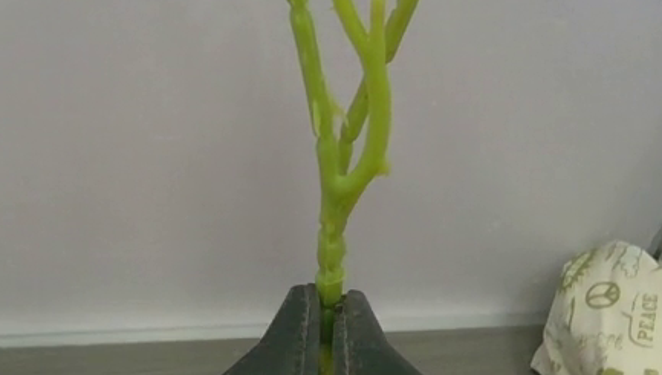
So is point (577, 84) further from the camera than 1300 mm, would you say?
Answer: Nope
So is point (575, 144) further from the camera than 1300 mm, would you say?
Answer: Nope
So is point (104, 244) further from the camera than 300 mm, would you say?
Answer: Yep
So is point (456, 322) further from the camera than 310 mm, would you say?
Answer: Yep
